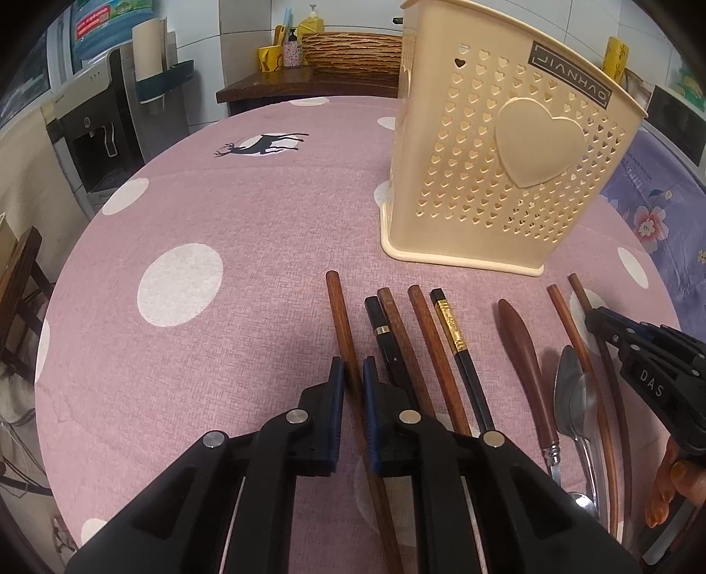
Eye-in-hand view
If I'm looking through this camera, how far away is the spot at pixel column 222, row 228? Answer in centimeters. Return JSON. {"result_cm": 18.3}
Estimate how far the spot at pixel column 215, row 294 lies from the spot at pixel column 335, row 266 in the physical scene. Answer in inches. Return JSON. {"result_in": 3.0}
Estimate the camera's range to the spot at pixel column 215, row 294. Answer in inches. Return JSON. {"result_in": 5.9}
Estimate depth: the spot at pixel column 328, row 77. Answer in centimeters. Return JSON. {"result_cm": 55.2}
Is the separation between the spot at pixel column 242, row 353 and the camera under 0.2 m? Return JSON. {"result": true}
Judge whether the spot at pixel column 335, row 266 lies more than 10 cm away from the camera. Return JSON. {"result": true}
